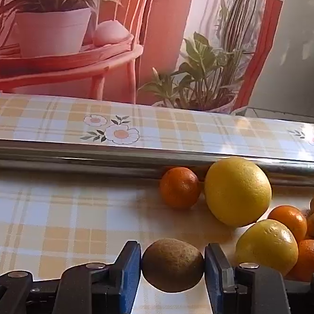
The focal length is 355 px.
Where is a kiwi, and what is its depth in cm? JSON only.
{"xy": [172, 265], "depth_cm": 13.6}
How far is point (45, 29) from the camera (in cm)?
53.8
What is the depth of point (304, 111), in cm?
159.6
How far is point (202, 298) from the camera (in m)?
0.243
